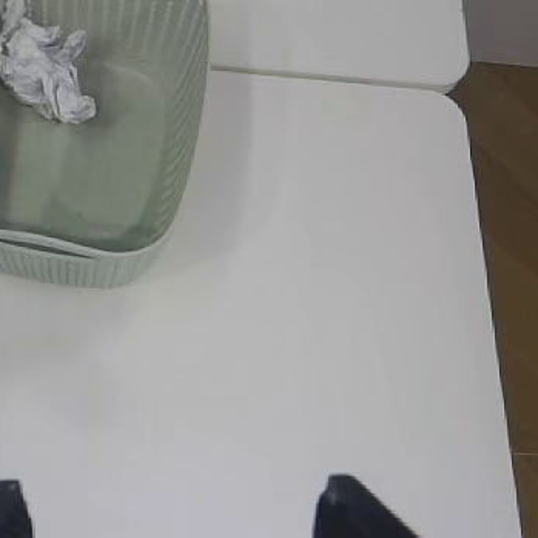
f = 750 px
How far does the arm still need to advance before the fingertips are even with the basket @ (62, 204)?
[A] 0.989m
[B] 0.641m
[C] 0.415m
C
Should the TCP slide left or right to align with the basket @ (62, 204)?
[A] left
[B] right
A
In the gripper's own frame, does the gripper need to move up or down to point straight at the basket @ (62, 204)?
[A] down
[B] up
A
